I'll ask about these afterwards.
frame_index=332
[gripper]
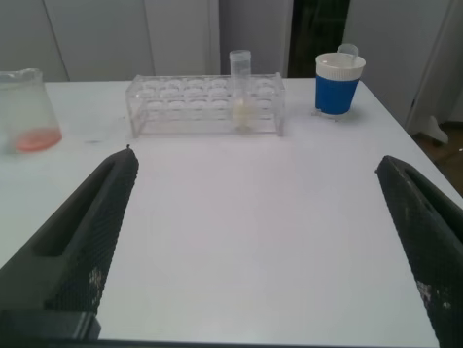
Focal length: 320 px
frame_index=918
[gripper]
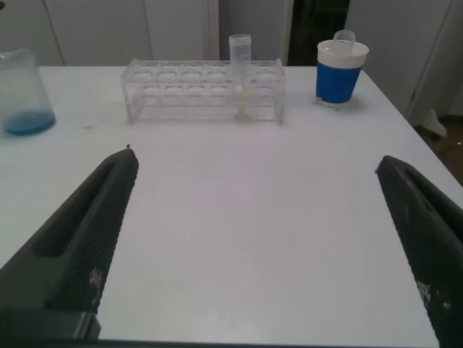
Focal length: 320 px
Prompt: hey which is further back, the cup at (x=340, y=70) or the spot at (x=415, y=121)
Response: spot at (x=415, y=121)

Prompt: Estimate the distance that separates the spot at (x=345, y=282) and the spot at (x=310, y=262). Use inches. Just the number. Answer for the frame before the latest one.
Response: 1.4

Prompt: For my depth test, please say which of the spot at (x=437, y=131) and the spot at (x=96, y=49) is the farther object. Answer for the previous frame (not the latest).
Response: spot at (x=437, y=131)

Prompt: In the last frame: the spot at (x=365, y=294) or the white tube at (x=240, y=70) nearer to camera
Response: spot at (x=365, y=294)

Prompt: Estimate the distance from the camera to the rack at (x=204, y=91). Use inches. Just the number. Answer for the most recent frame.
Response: 19.8

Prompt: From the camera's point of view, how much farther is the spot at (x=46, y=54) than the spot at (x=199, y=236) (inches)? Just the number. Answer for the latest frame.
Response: 41.5

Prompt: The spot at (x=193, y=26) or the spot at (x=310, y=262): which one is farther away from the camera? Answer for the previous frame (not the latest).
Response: spot at (x=193, y=26)

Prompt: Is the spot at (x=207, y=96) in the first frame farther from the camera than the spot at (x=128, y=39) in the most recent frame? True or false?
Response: false

